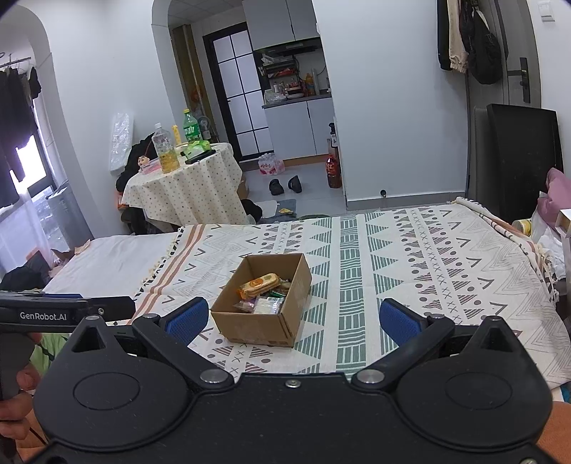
- camera depth of pixel (258, 8): 7.0 ft
- pixel (258, 172) depth: 10.1 ft
- estimated depth of pixel (293, 148): 9.7 ft
- pixel (394, 147) vs pixel (235, 125) farther: pixel (235, 125)
- pixel (166, 99) distance to camera: 5.3 ft
